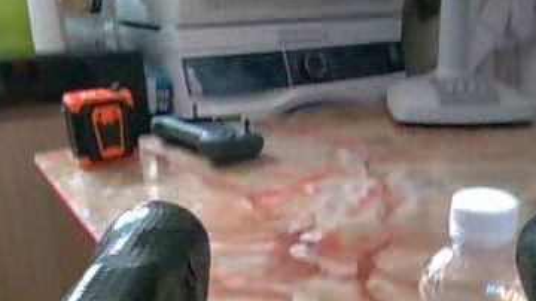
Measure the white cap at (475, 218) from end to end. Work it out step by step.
Physical size ~ 3.0 cm
Edges: (450, 218), (518, 218)
Size in the image = 518 - 450 = 68 px
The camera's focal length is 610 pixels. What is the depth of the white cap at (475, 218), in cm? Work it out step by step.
Depth = focal length * physical size / size in the image = 610 * 3.0 / 68 = 26.9 cm
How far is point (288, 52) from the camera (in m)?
1.288
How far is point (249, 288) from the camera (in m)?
0.492
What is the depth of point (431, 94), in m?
0.997
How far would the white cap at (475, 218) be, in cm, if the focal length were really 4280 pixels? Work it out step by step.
Depth = focal length * physical size / size in the image = 4280 * 3.0 / 68 = 188.8 cm
